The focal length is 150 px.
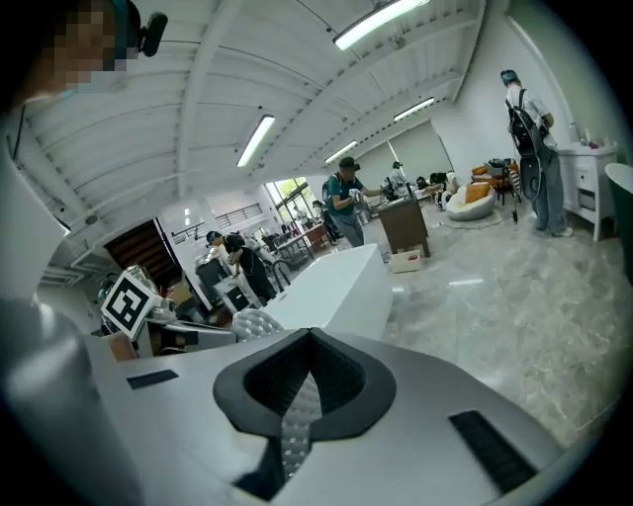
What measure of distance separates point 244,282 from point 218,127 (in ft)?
8.574

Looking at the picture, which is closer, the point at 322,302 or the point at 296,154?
the point at 322,302

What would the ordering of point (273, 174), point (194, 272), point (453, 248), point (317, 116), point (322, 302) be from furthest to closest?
point (273, 174), point (194, 272), point (317, 116), point (453, 248), point (322, 302)

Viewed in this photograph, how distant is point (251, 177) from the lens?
349.1 centimetres

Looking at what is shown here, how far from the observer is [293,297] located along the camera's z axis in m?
1.111

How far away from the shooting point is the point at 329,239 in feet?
14.948

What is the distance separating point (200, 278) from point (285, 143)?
3266mm

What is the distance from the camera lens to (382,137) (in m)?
3.659

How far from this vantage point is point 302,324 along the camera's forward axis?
0.746 meters

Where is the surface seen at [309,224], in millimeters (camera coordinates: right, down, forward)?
(-154, -827, 4459)

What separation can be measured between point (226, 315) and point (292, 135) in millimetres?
3792

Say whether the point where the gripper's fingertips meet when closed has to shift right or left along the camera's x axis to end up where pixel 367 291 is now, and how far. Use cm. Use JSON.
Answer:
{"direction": "right", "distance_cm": 37.0}

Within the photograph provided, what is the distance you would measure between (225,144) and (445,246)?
3.663 meters

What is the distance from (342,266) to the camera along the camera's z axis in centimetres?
122.1

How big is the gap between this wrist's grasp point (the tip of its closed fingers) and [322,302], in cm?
78.5

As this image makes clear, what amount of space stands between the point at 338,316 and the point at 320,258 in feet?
3.471

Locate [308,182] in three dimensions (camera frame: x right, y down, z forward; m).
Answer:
(-0.183, -2.110, 4.254)

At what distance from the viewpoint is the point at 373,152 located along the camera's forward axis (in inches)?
159.33

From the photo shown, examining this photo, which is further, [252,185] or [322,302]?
[252,185]

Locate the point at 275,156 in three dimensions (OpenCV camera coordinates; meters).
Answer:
(-0.929, -2.297, 3.166)

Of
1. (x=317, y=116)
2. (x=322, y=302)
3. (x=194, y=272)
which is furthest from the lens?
(x=194, y=272)

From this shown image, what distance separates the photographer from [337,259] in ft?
4.703

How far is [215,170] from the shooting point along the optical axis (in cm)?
246.1

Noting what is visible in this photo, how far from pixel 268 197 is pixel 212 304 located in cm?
346.2

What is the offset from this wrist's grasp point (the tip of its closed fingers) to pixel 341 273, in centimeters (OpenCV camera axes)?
(21.3, 10.6, 98.9)

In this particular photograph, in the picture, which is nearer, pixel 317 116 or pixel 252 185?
pixel 317 116

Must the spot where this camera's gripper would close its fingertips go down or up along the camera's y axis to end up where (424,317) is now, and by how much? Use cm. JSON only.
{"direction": "down", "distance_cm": 45.8}
